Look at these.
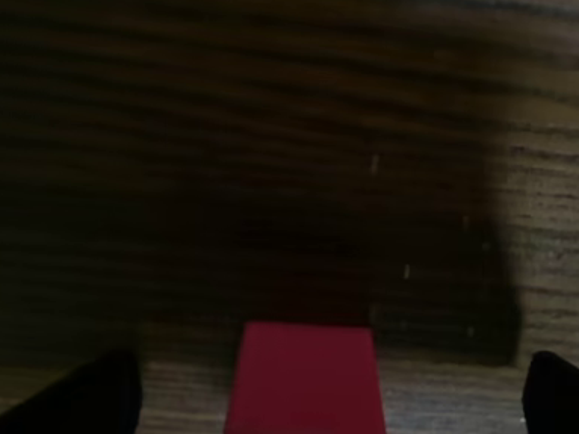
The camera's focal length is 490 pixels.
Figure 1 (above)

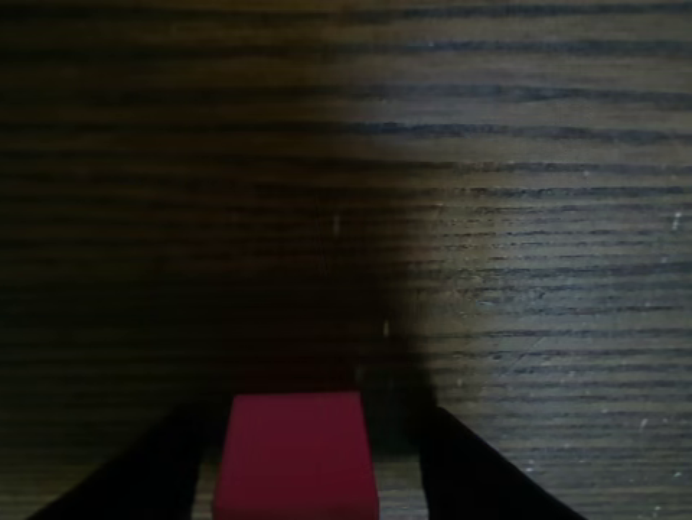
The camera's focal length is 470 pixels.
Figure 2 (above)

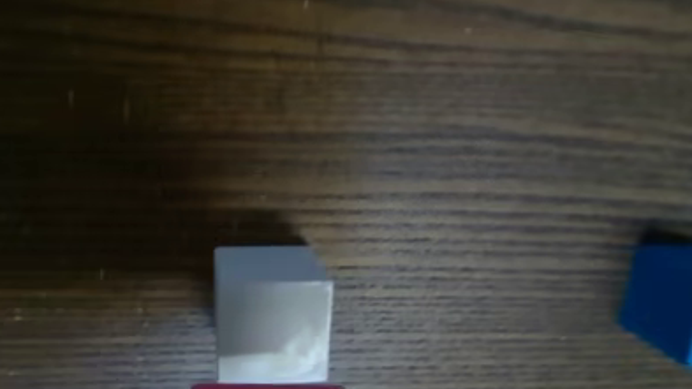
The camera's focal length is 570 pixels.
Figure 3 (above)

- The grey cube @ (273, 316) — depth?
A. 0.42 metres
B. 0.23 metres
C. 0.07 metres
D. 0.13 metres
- D.
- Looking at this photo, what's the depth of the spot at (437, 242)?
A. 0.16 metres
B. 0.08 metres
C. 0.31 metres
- A.
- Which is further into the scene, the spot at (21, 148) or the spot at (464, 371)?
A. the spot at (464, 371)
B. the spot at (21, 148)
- A.
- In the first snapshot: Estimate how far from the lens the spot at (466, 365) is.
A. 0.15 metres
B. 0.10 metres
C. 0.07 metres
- B.
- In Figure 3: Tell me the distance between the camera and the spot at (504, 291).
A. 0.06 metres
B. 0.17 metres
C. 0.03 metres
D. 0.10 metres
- B.
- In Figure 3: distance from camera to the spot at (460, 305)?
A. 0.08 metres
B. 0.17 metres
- B.
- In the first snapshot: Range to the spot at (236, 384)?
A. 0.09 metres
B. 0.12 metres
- A.
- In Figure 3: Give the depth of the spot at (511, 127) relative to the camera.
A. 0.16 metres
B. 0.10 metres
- A.
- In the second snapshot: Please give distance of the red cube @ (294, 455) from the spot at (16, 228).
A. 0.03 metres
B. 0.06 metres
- B.
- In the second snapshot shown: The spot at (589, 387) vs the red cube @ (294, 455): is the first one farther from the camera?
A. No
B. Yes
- B.
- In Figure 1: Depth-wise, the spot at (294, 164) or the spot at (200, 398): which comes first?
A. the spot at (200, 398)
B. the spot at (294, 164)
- B.
